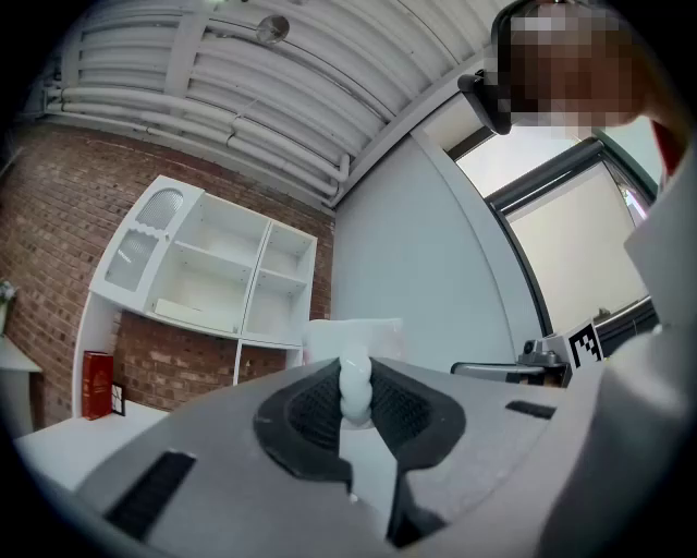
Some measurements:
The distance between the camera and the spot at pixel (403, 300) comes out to 78.4 centimetres.
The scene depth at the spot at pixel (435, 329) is 61.7 centimetres.
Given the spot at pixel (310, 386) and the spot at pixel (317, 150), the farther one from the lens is the spot at pixel (317, 150).
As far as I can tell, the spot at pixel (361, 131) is 121.8 centimetres from the camera.
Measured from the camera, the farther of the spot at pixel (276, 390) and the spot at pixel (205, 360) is the spot at pixel (205, 360).
